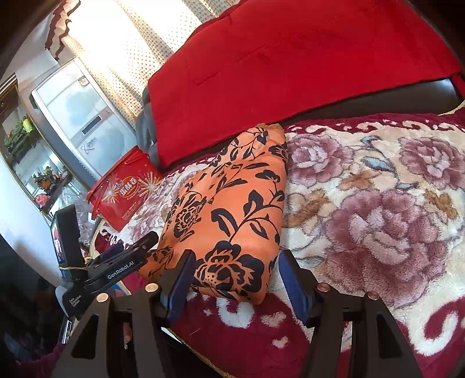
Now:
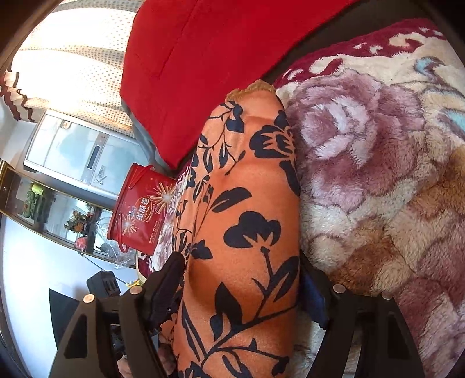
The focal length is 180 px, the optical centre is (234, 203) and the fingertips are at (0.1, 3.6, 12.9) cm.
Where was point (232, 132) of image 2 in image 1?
[259, 142]
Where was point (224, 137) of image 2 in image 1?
[253, 143]
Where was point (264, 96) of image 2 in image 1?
[279, 132]
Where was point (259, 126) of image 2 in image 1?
[274, 144]
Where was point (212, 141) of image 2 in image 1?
[242, 143]
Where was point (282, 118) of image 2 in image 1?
[285, 145]
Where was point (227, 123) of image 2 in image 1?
[257, 137]
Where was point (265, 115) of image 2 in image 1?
[277, 141]
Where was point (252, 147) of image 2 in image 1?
[269, 151]
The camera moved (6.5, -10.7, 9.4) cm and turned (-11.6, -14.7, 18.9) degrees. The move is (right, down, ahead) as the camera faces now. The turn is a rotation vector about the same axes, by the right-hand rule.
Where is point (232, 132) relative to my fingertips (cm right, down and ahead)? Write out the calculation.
Match in image 1: (259, 142)
Lens distortion: too large to triangulate
Depth by eye: about 13.1 cm
Right of the camera: about -0.2 cm
Down from the camera: about -5.5 cm
Offset = (right, down, depth) - fingertips = (-0.2, -5.5, 13.1) - (0.1, 3.6, 12.9) = (-0.3, -9.1, 0.2) cm
Between the fingers? no
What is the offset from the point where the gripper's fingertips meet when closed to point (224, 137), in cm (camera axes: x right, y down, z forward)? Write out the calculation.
Match in image 1: (253, 143)
Lens distortion: small
Without the rotation = (253, 143) rotated by (11.6, 14.7, -18.9) degrees = (275, 83)
Shift in y = 83 - 137 = -54 px
Pixels from centre = 83 - 203 = -120 px
Depth = (focal length * move down - pixels from centre * move ahead) / shift = (180 * (-10.7) - (-120) * 9.4) / (-54) = (-1926 - (-1128)) / (-54) = -798 / (-54) = 14.8 cm
Right of the camera: about -0.9 cm
Down from the camera: about -5.7 cm
Offset = (right, down, depth) - fingertips = (-0.9, -5.7, 14.8) - (0.1, 3.6, 12.9) = (-1.0, -9.3, 1.9) cm
Between the fingers? no
